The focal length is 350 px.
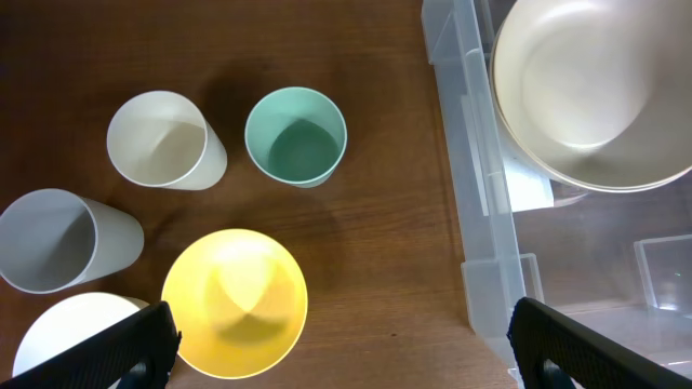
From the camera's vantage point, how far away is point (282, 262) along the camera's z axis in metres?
0.33

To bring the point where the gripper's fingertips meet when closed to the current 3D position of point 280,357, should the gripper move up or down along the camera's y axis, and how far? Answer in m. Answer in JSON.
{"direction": "down", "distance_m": 0.096}

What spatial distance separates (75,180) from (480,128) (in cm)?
38.1

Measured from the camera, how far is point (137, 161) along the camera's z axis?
291 mm

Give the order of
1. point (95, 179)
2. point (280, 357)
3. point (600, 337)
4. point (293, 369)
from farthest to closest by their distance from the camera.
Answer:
point (95, 179), point (293, 369), point (280, 357), point (600, 337)

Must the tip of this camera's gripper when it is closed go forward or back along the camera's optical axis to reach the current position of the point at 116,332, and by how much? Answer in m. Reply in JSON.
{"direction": "back", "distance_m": 0.021}

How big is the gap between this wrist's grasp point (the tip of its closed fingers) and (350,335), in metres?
0.25

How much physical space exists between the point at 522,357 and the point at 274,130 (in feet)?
0.89

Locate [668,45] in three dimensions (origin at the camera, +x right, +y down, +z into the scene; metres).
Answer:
(0.300, -0.140, 0.325)

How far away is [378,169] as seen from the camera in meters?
0.35

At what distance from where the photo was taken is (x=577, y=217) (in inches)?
13.53

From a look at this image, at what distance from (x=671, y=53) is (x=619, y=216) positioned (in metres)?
0.16

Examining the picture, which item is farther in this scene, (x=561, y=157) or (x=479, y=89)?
(x=561, y=157)

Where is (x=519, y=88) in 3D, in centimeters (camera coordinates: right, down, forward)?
(17.4, -10.9, 35.2)

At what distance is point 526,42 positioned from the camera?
13.61 inches

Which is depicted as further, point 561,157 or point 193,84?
point 193,84

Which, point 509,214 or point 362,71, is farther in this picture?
point 362,71

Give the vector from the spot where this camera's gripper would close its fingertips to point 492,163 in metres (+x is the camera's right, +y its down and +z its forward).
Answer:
(0.090, -0.053, 0.119)

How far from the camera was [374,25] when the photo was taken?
14.72 inches

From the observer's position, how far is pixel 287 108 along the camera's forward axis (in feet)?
0.98

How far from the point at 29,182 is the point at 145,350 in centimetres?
38.4

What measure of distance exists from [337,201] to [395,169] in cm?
6.6

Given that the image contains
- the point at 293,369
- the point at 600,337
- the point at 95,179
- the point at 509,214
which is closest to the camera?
the point at 600,337

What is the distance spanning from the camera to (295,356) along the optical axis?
0.33 m

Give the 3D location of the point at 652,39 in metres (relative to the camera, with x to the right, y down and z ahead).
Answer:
(0.293, -0.150, 0.333)

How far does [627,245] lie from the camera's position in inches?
13.39

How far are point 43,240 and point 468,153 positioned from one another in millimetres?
381
